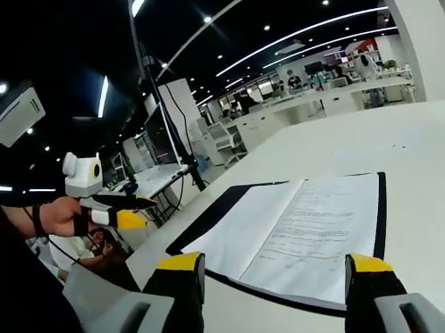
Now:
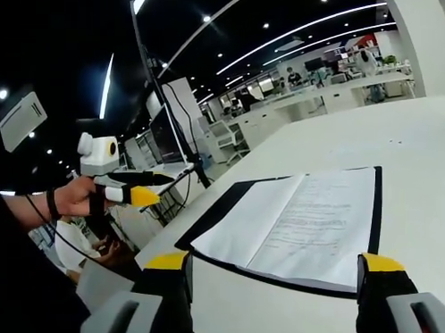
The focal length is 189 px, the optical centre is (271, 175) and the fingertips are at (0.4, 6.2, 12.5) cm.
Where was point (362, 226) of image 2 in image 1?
[365, 236]
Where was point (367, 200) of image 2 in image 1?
[370, 208]
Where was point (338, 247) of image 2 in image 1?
[339, 261]
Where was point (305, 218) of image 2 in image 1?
[303, 227]
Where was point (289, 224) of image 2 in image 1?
[286, 234]
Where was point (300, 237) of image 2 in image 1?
[298, 249]
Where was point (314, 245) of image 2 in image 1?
[312, 259]
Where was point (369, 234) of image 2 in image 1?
[373, 246]
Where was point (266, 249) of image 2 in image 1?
[261, 261]
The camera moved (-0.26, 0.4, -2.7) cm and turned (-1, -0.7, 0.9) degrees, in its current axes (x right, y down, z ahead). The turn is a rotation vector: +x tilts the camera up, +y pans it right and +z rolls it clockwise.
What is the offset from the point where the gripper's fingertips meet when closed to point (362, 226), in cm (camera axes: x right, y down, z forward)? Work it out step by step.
Match in image 1: (365, 236)
Lens distortion: too large to triangulate
Depth by eye ≈ 27.0 cm
Right of the camera ≈ 14.5 cm
Down from the camera ≈ 8.1 cm
From the fingertips = (right, down, depth) - fingertips = (14.5, 8.1, 27.0) - (0.4, 6.2, 12.5) = (14.1, 1.9, 14.5) cm
If I closed now, would that point be between the fingertips? no
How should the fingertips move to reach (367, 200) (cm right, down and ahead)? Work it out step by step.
Match in image 1: (370, 208)
Lens distortion: too large to triangulate
Depth by eye ≈ 31.8 cm
Right of the camera ≈ 17.9 cm
Down from the camera ≈ 4.7 cm
From the fingertips = (right, down, depth) - fingertips = (17.9, 4.7, 31.8) - (0.4, 6.2, 12.5) = (17.5, -1.5, 19.3) cm
If I closed now, would that point be between the fingertips? no
